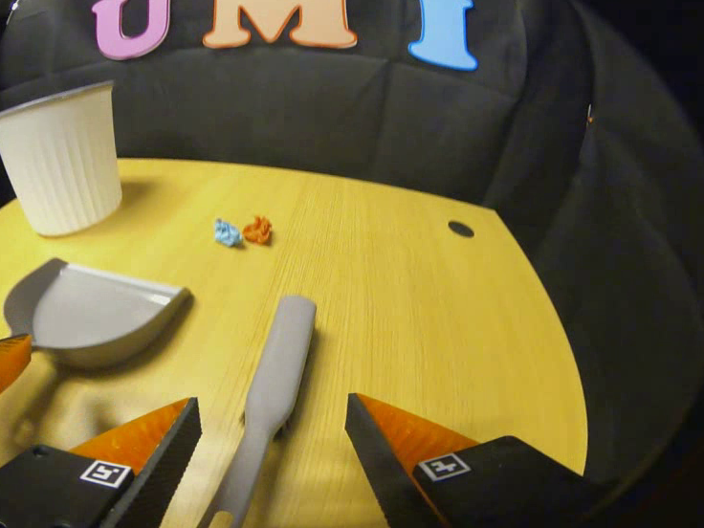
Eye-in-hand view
distance camera to pixel (386, 470) = 87mm.
camera range to pixel (156, 471) = 63mm.
farther item, pixel (485, 435) vs pixel (426, 455) = Pixel (485, 435).
pixel (118, 472) camera depth = 49mm.
pixel (482, 437) camera range = 259mm.
sensor-to-pixel (402, 490) distance = 70mm.
